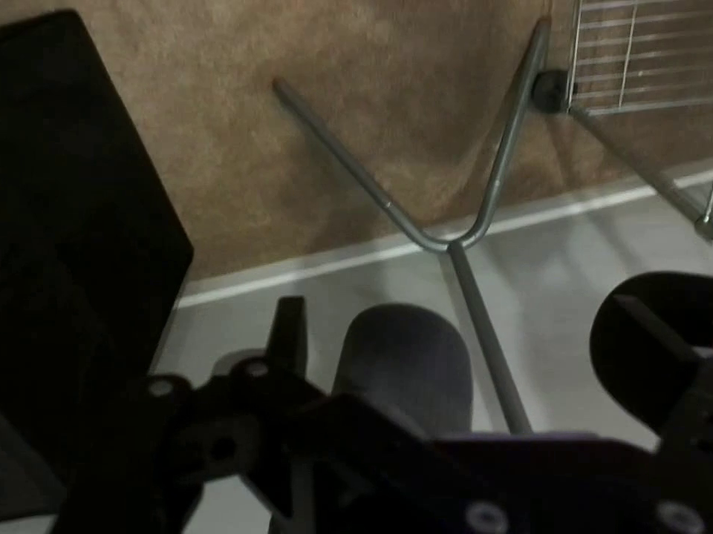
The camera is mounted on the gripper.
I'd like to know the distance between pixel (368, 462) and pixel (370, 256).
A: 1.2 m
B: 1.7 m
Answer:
A
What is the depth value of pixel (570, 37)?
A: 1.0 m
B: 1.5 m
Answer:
A
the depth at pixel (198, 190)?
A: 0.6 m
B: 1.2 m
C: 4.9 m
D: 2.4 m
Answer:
B
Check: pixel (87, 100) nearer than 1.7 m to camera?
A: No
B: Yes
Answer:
B
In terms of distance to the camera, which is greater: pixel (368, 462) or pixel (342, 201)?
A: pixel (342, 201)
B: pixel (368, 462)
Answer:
A
